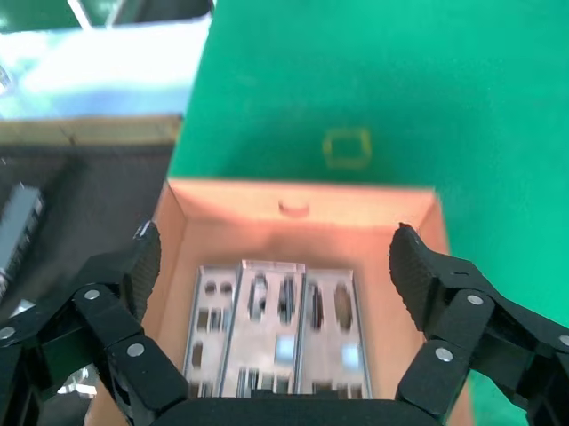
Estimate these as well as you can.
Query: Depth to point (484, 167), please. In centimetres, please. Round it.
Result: 32 centimetres
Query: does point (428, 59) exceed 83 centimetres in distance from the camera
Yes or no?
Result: No
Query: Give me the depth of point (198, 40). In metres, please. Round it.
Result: 0.62 metres
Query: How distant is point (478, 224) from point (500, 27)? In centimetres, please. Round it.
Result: 24 centimetres
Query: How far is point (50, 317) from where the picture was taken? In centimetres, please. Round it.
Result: 10 centimetres
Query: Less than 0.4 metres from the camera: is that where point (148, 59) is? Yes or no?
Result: No
